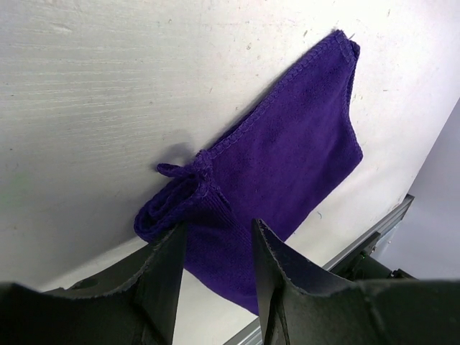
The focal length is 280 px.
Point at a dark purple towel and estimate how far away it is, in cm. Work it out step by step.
Pixel: (274, 167)
Endpoints: (187, 269), (345, 36)
Span in the image = √((345 − 187)² + (269 − 36)²) = 282 px
Actual span ≈ 17.7 cm
Distance = focal length × actual span ÷ span in the image = 280 × 17.7 ÷ 282 = 17.6 cm
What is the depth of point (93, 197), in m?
0.118
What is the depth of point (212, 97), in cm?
13.6
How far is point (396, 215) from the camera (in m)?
0.661
